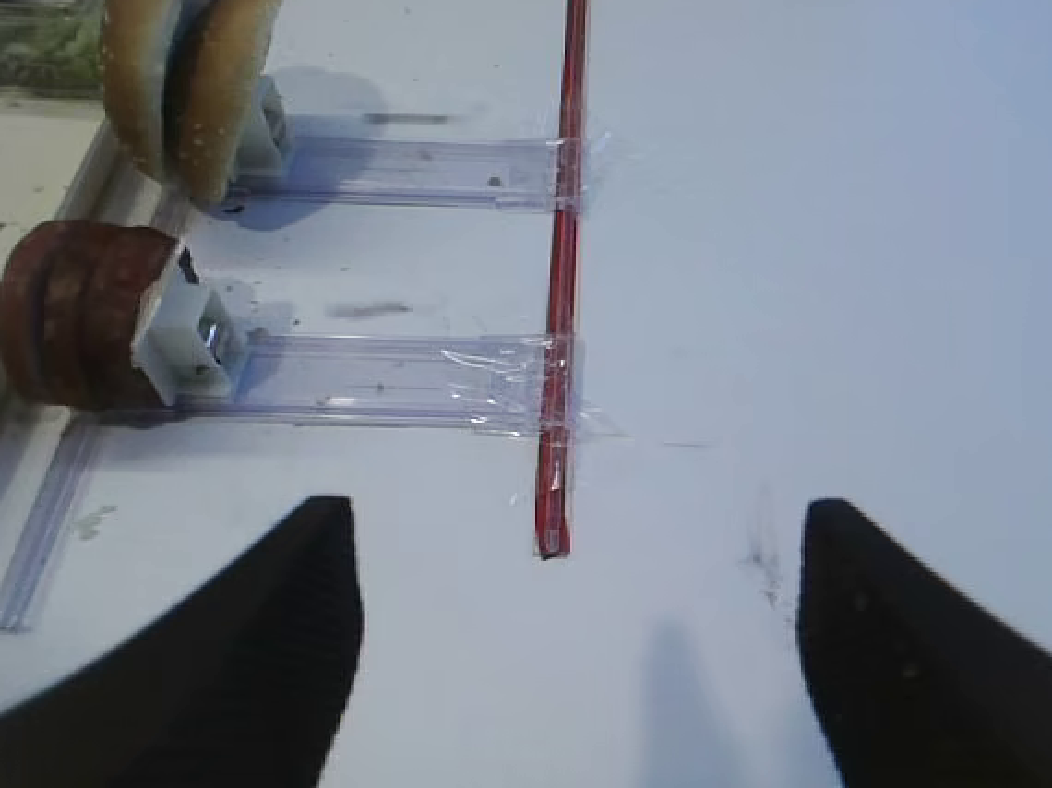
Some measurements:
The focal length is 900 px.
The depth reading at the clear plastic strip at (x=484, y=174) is 40.1 cm.
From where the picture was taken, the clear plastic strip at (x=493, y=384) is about 33.6 cm away.
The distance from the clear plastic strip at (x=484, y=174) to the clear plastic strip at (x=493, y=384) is 11.0 cm.
